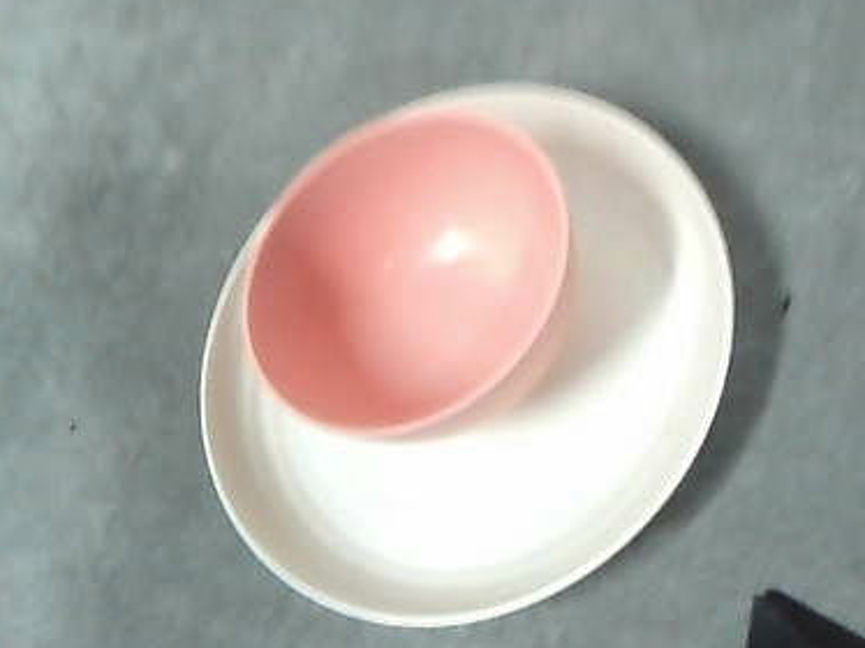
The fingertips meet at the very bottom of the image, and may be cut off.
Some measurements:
fingertips → the bowl at (405, 267): 0.295 meters
fingertips → the plate at (535, 496): 0.234 meters
